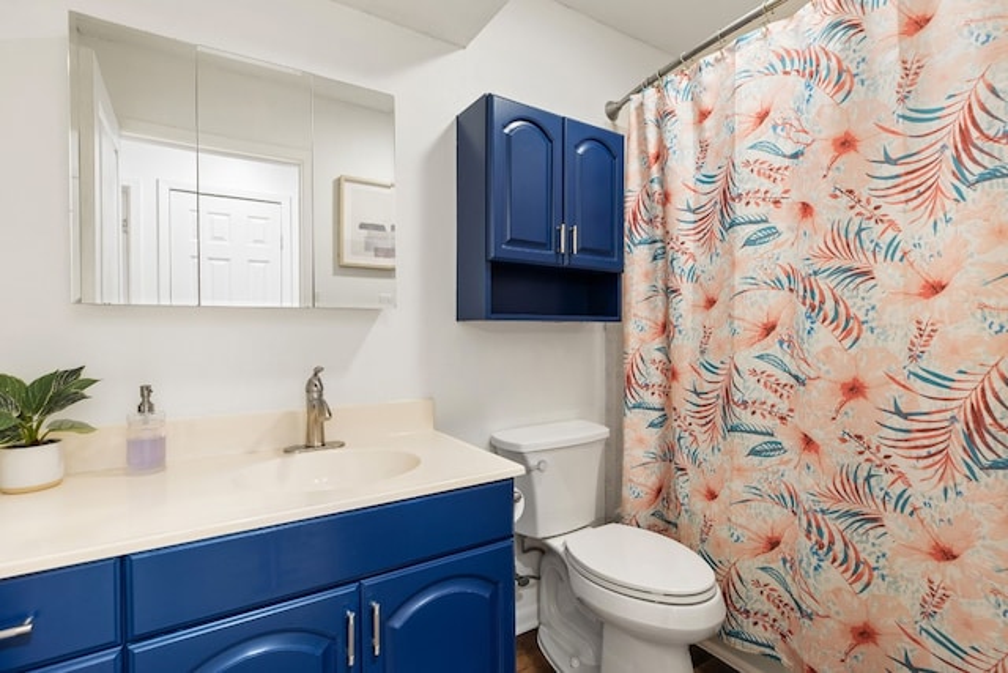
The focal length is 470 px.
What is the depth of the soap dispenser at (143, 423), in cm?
110.3
